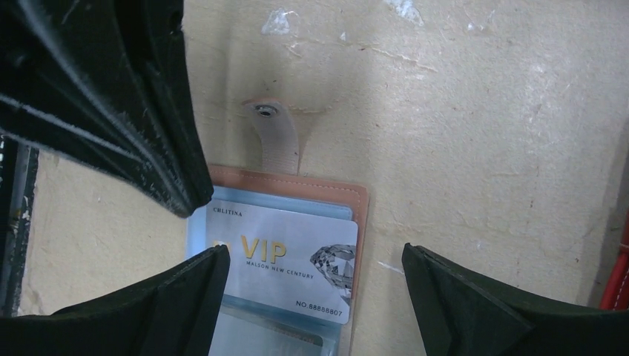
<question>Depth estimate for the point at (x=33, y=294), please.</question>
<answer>23 cm</answer>
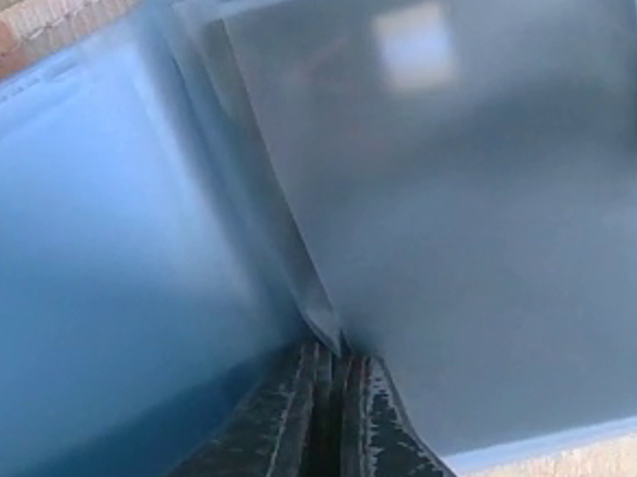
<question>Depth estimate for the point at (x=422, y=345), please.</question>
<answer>14 cm</answer>
